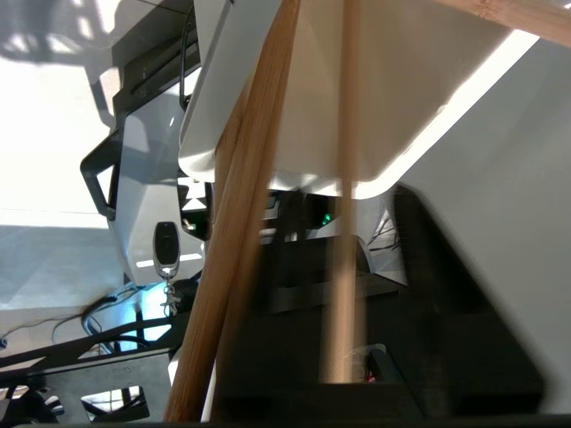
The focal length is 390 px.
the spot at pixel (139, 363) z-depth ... 14 inches
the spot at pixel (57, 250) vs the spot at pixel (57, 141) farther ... The spot at pixel (57, 250)
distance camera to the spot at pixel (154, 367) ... 14 inches
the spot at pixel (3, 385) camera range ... 14 inches
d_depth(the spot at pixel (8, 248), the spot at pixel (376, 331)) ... 27 inches
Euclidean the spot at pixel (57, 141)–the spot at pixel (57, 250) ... 17 inches
